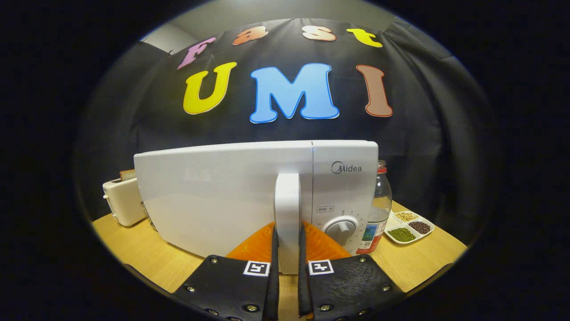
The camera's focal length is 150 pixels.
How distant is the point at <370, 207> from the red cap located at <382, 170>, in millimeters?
64 mm

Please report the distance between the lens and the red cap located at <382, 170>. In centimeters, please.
16.9 cm

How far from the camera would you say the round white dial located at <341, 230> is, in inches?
5.3 in

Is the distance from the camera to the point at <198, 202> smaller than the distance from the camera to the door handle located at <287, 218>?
no

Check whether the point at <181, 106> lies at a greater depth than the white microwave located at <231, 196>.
yes

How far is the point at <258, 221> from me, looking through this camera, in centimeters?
14.2 cm

